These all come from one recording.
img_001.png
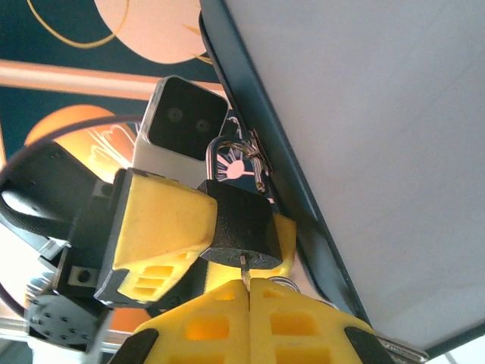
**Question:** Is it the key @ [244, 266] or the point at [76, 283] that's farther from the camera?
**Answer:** Farther: the point at [76, 283]

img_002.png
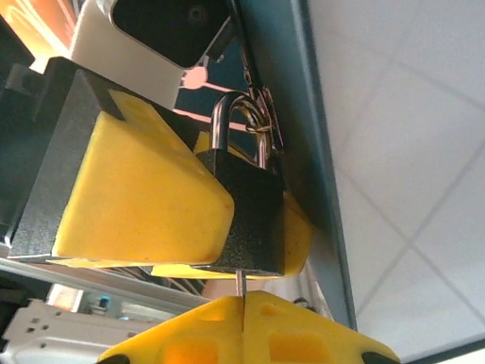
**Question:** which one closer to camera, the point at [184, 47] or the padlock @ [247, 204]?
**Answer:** I'd say the padlock @ [247, 204].

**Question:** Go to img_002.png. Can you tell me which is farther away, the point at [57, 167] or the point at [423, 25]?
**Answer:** The point at [57, 167], it's more distant.

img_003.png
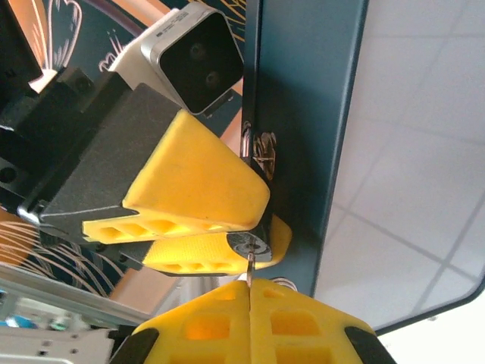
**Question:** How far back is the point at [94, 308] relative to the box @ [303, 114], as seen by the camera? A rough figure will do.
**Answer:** Something like 56 cm.

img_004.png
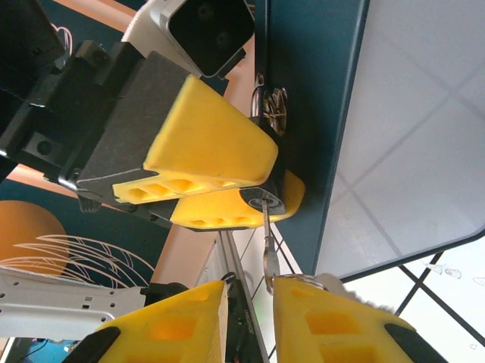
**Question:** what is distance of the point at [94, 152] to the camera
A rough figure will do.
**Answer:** It's roughly 11 cm from the lens.

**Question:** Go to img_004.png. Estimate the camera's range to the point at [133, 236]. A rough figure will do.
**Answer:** 69 cm from the camera.

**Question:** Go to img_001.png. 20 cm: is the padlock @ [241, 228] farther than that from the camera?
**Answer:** No

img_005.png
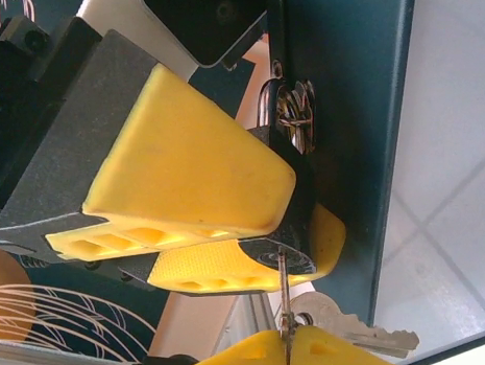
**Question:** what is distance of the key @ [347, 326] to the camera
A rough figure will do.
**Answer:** Around 10 cm.

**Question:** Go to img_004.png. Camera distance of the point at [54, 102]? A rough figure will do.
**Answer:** Its depth is about 12 cm.

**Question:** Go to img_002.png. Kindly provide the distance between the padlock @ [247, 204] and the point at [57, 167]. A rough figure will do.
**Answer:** Around 5 cm, point to point.

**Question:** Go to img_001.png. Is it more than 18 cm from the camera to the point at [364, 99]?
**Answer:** No

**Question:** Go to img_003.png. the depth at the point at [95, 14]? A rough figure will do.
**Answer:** I'd say 46 cm.

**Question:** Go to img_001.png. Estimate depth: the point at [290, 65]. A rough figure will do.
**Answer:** Estimated at 8 cm.

